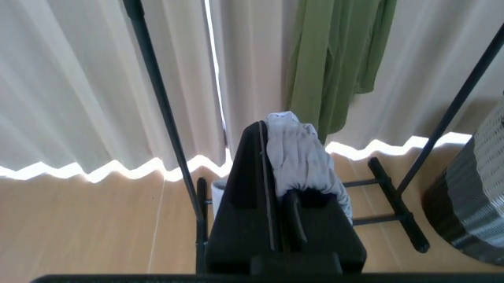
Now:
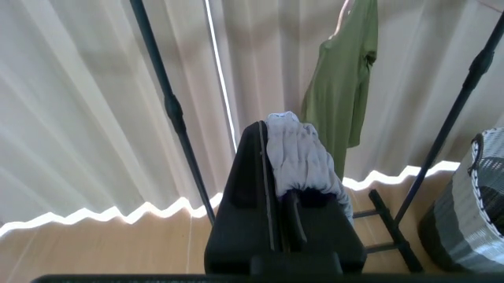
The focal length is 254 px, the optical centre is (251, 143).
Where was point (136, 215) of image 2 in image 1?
[101, 174]
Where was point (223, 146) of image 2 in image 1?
[205, 90]
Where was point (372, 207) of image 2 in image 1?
[372, 177]
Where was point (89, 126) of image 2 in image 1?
[36, 50]
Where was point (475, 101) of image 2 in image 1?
[503, 52]
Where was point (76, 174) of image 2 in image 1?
[25, 117]
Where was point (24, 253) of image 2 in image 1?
out of view
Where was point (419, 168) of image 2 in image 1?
[426, 139]
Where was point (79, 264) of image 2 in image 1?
[25, 226]
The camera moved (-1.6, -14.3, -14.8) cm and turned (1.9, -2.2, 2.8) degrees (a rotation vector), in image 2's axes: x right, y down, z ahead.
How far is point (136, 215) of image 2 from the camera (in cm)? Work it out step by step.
Same point in image 1: (101, 174)
Lens distortion: small
With the camera's turn undone = (101, 174) rotated by (-1.9, 2.2, -2.8) degrees = (115, 189)
Parallax in y = 189 - 215 = -26 px
Pixels from centre = 189 - 143 = 46 px
Depth = (focal length * move down - pixels from centre * move ahead) / parallax = (254 * (-14.3) - 46 * (-14.8)) / (-26) = (-3632.2 - (-680.8)) / (-26) = -2951.4 / (-26) = 113.5 cm
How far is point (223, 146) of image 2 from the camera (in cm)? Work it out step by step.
Same point in image 1: (205, 90)
Lens distortion: small
With the camera's turn undone = (205, 90) rotated by (-1.9, 2.2, -2.8) degrees = (213, 101)
Parallax in y = 101 - 146 = -45 px
Pixels from centre = 101 - 143 = -42 px
Depth = (focal length * move down - pixels from centre * move ahead) / parallax = (254 * (-14.3) - (-42) * (-14.8)) / (-45) = (-3632.2 - 621.6) / (-45) = -4253.8 / (-45) = 94.5 cm
